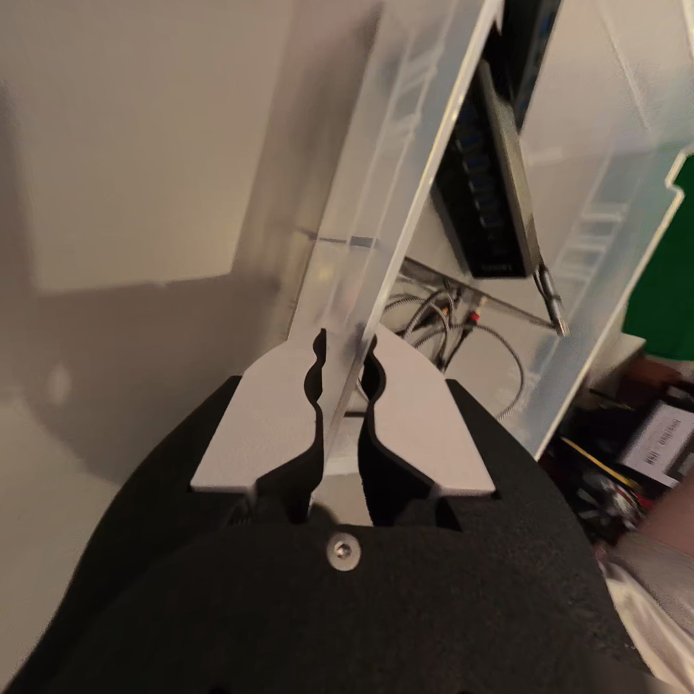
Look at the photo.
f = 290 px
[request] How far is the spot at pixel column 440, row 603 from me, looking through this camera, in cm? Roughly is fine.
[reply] 4 cm
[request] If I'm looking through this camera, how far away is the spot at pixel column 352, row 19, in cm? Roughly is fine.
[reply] 16 cm
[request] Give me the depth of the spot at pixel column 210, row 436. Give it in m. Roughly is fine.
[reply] 0.07 m
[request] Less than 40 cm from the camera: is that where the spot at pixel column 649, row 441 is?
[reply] No
